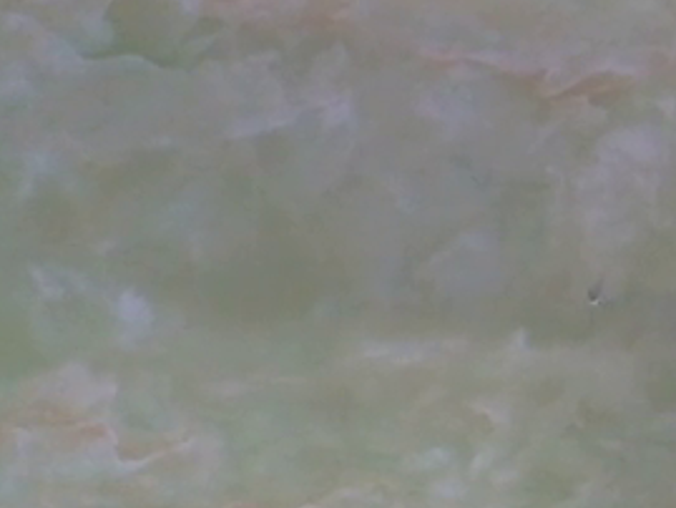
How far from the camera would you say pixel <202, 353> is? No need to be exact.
12 in
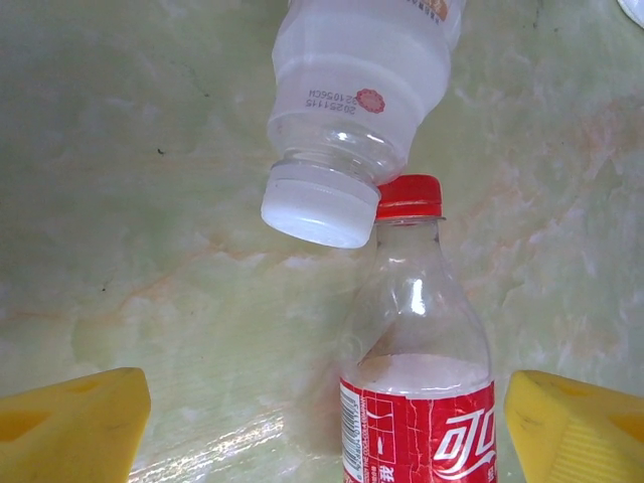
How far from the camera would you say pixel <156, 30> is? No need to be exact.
6 in
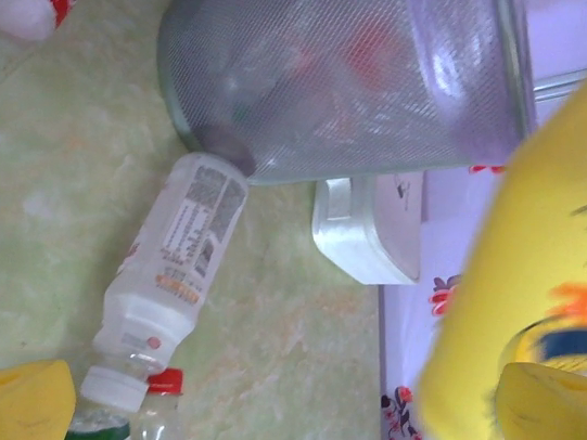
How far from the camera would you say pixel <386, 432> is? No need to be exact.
32 in
